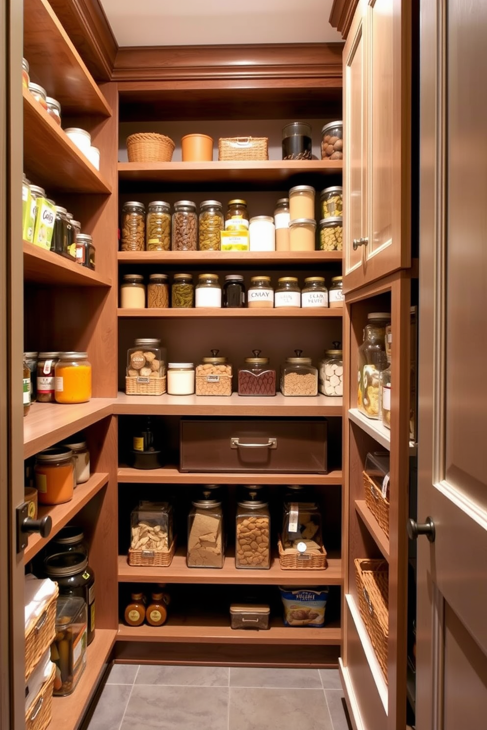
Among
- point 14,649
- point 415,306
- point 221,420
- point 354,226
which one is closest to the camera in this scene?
point 14,649

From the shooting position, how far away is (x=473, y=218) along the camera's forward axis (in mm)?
596

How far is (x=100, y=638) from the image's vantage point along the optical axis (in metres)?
1.67

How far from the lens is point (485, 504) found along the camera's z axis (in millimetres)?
581

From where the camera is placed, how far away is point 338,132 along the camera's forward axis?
174cm

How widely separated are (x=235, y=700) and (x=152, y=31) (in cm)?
238

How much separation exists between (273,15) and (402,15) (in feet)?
2.80

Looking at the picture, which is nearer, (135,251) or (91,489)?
(91,489)

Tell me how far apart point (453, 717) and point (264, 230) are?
157cm

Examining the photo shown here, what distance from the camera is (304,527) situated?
1.78 metres

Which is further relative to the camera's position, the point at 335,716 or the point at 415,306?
the point at 335,716

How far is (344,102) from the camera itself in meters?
1.53

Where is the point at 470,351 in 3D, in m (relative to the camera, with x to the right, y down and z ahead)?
(0.30, -0.02, 0.61)

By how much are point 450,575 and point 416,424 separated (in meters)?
0.38

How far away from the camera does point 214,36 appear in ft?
5.51

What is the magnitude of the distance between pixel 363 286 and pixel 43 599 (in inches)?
46.6

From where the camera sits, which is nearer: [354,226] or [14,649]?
[14,649]

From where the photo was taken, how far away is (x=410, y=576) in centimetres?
112

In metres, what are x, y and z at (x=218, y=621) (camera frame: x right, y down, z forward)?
(-0.10, 1.01, 1.80)

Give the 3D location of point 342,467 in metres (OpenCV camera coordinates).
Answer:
(0.36, 0.37, 1.65)

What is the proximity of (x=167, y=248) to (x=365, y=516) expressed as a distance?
125 cm

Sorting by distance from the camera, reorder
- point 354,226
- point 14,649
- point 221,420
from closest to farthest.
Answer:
point 14,649
point 354,226
point 221,420

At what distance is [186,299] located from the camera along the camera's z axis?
1.85 metres
